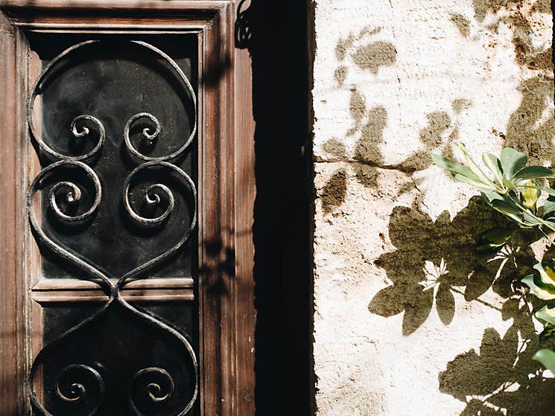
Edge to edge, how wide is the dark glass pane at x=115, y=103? About 0.264 m, judging by the image.
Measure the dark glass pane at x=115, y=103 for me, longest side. I'd put the dark glass pane at x=115, y=103 at 0.409 m.
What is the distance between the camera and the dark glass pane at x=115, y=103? Depth: 1.164 m.
